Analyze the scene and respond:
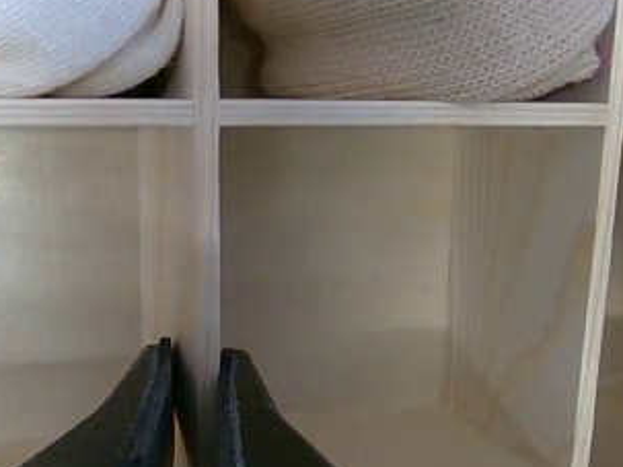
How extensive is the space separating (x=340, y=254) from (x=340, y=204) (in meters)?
0.012

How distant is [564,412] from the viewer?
162 mm

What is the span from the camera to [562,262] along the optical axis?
16.2 centimetres

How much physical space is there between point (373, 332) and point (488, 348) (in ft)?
0.090

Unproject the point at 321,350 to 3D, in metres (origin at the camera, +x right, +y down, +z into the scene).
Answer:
(0.002, 0.028, 0.193)

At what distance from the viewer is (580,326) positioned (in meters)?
0.158

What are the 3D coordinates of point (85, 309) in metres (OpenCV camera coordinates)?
(-0.049, 0.016, 0.169)

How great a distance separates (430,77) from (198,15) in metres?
0.040

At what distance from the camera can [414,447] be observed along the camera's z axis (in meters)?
0.181

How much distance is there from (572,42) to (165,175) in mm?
73

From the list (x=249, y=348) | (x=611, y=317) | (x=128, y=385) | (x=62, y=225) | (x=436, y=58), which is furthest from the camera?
(x=611, y=317)

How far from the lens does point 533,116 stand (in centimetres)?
14.4

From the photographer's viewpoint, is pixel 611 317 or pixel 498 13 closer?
pixel 498 13

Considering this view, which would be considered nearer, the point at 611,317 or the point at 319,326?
the point at 319,326

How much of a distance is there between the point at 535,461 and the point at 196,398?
7.8 cm

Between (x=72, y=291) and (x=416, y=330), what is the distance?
0.274 feet

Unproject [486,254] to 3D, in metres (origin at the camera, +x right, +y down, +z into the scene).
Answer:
(0.039, 0.005, 0.185)

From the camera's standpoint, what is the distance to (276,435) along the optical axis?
9.9 centimetres

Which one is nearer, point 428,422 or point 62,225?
point 62,225

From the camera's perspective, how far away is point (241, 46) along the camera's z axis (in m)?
0.161

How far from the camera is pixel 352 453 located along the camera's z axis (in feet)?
0.587

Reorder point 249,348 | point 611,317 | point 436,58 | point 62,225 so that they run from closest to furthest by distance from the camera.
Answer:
1. point 436,58
2. point 62,225
3. point 249,348
4. point 611,317

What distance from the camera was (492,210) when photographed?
0.602ft
